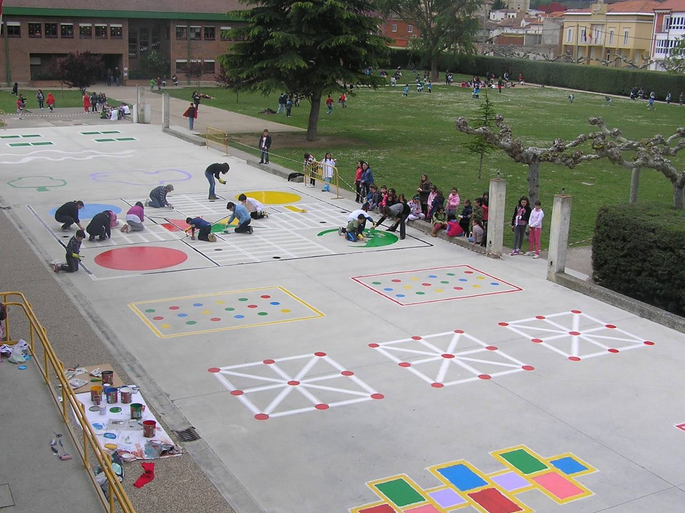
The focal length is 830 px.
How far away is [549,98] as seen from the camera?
74.5 metres

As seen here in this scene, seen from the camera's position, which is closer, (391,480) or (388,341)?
(391,480)

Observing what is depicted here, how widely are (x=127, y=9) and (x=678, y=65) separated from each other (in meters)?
48.4

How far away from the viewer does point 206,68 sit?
79.8 m

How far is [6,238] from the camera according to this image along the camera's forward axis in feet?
71.4

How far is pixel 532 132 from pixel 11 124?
96.1 ft

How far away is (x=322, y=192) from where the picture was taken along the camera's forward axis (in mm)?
29638

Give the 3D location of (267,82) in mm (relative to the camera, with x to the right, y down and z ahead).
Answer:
(-3507, -8174, 39097)

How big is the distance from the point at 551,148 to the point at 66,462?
17.6m

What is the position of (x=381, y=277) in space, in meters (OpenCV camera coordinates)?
(0.92, 0.51, 19.70)

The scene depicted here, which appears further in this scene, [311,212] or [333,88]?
[333,88]

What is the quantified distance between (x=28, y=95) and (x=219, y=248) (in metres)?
46.0

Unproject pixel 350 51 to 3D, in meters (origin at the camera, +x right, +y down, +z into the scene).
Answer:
(0.39, -9.83, 39.96)

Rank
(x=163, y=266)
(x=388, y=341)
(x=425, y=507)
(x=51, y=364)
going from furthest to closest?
(x=163, y=266) → (x=388, y=341) → (x=51, y=364) → (x=425, y=507)

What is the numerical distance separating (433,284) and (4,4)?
62.5 meters

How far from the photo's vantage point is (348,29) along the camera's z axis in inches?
1537

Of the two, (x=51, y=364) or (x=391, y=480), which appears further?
(x=51, y=364)

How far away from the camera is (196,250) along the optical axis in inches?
856

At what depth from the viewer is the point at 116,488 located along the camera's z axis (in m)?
8.16

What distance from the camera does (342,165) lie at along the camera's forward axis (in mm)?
35359

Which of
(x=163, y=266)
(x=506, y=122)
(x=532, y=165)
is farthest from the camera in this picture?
(x=506, y=122)

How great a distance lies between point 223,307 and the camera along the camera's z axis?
57.0ft

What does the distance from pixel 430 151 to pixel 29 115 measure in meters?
25.2
